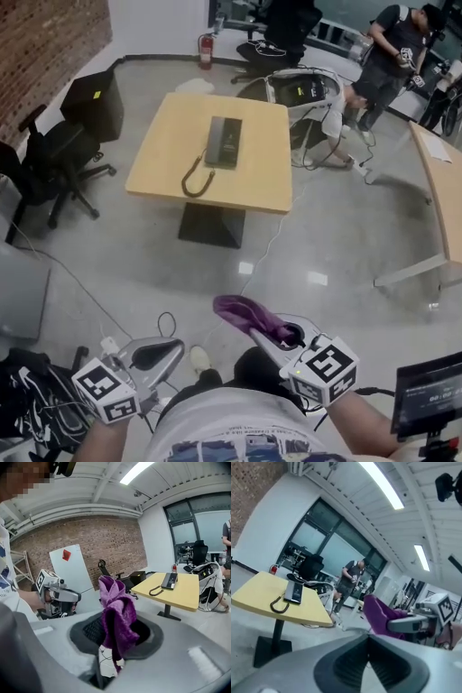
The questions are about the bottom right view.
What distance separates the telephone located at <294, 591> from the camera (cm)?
62.2 centimetres.

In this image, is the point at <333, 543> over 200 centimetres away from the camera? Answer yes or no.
Yes.

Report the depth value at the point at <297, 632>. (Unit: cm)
117.2 centimetres.

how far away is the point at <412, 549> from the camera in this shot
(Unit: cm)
244.6 centimetres.

